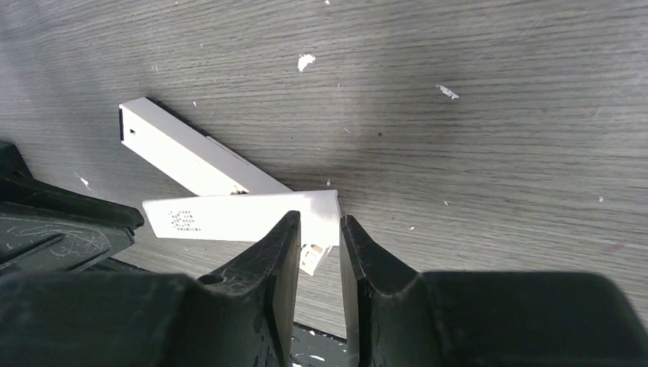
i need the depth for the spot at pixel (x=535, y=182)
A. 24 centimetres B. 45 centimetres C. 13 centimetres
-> C
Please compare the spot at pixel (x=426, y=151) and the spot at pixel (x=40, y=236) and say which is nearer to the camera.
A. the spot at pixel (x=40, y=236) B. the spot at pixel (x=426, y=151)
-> B
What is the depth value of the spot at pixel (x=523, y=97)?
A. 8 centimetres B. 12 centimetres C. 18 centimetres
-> B
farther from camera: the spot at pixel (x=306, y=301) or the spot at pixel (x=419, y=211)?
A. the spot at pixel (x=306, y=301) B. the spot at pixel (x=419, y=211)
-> A
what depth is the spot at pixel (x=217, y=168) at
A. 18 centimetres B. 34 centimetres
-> A
